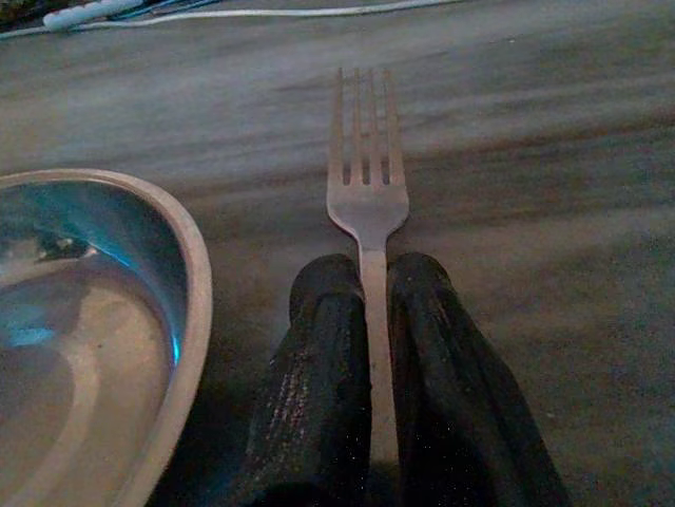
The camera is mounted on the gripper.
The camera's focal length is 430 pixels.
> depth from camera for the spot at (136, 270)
125 millimeters from the camera.
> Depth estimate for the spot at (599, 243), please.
The depth is 107 millimeters.
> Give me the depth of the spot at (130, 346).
The spot at (130, 346) sits about 113 millimeters away.
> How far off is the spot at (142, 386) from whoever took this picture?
Approximately 105 millimeters.
